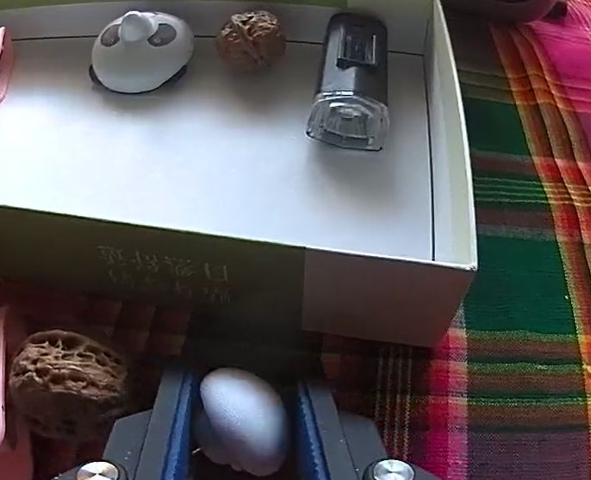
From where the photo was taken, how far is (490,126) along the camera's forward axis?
0.199 metres

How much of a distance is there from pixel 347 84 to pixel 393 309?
0.279ft

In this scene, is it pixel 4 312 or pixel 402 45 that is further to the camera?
pixel 402 45

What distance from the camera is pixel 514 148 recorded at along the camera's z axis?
0.190m

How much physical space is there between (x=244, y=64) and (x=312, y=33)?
4.1 centimetres

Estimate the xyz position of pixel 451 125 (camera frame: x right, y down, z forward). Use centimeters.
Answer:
(4.8, -3.4, 15.4)

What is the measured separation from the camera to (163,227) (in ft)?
0.369

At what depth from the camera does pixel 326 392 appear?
0.105 m

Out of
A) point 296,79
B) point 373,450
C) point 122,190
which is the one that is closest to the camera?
point 373,450

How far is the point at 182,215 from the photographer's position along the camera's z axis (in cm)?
16.4

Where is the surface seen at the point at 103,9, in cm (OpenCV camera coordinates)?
(-8.9, -11.1, 22.4)

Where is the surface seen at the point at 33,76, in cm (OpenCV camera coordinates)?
(-12.0, -7.7, 21.7)

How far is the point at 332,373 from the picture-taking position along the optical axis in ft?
0.436

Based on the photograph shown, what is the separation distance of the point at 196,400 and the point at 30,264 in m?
0.067

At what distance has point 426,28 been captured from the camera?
213 mm

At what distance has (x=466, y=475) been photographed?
11.6cm

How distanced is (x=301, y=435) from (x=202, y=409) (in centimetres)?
2.2

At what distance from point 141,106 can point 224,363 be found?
0.377ft

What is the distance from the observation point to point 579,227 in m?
0.164

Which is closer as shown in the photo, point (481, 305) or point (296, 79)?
point (481, 305)

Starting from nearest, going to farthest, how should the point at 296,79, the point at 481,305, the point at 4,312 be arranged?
1. the point at 4,312
2. the point at 481,305
3. the point at 296,79

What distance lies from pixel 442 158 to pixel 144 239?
96 millimetres

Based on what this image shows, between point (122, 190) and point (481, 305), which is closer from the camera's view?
point (481, 305)
